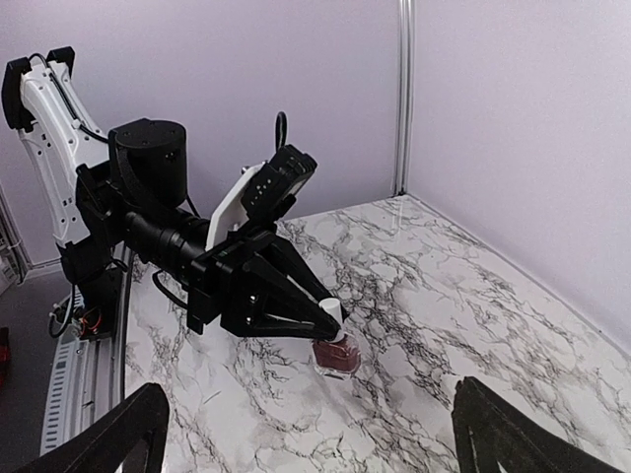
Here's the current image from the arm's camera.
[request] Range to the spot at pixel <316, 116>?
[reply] The depth is 785 mm.
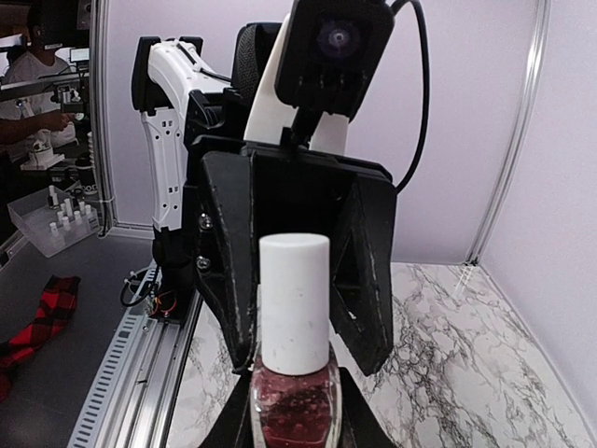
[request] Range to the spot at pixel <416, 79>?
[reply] The depth is 640 mm.
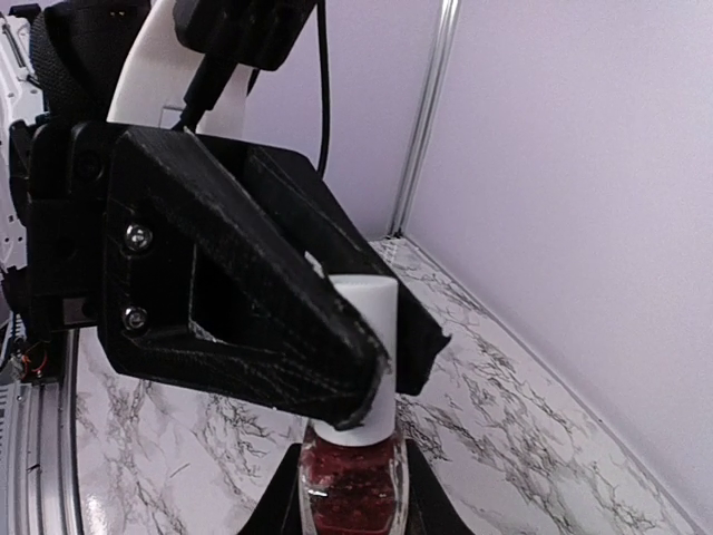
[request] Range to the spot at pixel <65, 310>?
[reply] The depth is 94 mm.
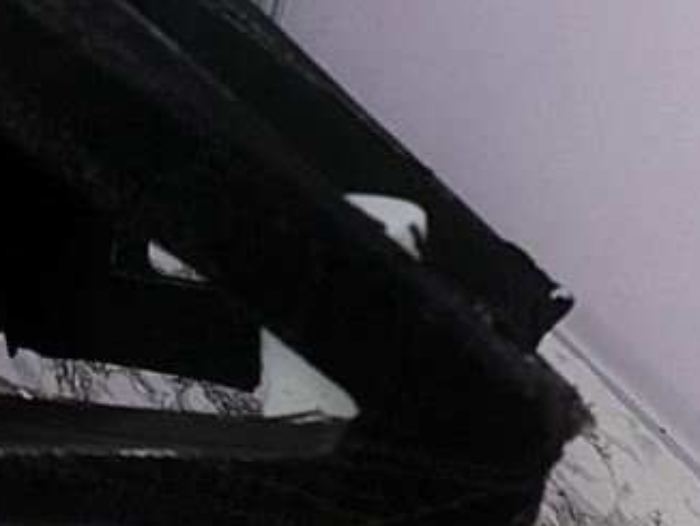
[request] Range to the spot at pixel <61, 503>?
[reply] The depth is 59 mm.
